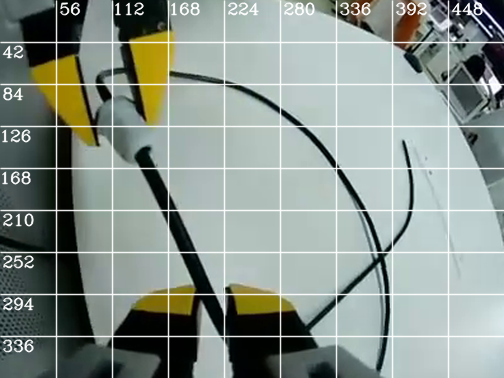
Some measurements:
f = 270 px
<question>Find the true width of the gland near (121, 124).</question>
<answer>About 0.8 inches, judging by the image.</answer>
